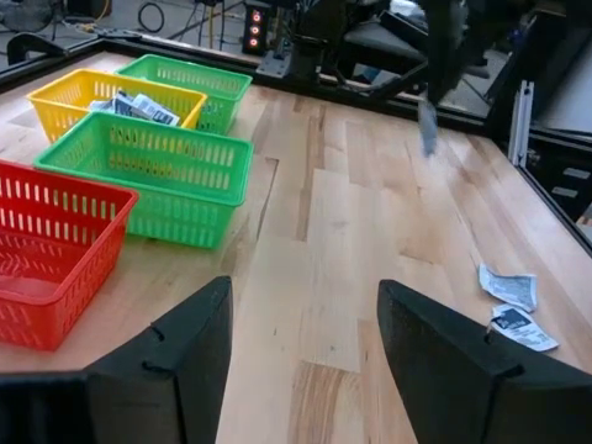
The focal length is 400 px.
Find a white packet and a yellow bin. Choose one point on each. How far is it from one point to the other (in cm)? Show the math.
White packet: pixel (512, 289), depth ≈ 37.6 cm
Yellow bin: pixel (88, 86), depth ≈ 48.6 cm
Gap in the image plane ≈ 50.8 cm
Depth gap = 48.6 − 37.6 = 11.0 cm
Total distance = √(gap in the image plane² + depth gap²) = √(50.8² + 11.0²) = 52.0 cm
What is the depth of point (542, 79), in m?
0.668
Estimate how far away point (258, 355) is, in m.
0.270
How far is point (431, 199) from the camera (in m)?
0.492
